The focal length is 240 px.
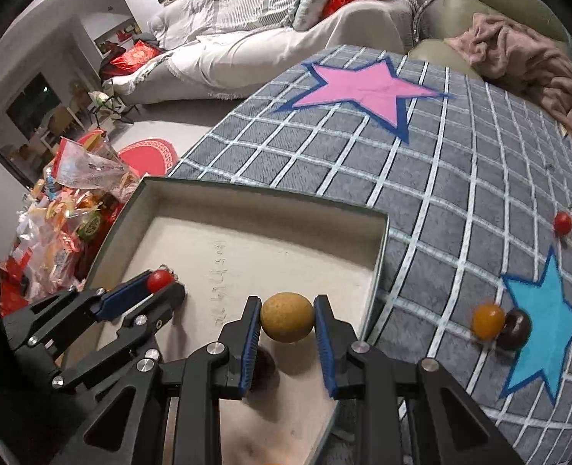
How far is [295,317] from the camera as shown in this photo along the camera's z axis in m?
0.102

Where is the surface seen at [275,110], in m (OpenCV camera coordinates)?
(-0.012, -0.144, 0.252)

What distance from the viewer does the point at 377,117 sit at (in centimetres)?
21.4

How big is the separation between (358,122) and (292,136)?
69 mm

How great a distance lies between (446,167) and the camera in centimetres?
16.6

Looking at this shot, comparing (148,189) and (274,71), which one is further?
(274,71)

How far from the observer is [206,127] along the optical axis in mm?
1319

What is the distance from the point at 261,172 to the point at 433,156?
15.8 cm

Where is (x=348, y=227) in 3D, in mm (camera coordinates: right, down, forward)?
(37, -3, 137)

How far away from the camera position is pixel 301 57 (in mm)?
695

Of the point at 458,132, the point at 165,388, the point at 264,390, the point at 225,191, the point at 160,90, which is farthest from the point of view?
the point at 160,90

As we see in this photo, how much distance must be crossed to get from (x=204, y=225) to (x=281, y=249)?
69 millimetres

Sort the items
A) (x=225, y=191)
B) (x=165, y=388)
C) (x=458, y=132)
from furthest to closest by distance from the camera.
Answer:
1. (x=458, y=132)
2. (x=225, y=191)
3. (x=165, y=388)

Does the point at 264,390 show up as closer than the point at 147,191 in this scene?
Yes

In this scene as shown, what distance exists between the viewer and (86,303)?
0.106 m

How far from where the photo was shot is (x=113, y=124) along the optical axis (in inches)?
74.28

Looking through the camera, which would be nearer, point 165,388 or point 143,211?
point 165,388

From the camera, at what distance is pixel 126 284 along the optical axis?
130 mm

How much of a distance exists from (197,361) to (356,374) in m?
0.053

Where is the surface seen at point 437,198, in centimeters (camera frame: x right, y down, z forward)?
(11.7, -2.8, 15.4)

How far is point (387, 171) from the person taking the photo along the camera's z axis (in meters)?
0.176

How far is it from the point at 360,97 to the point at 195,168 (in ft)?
0.671

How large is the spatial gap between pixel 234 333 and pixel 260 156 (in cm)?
17.1
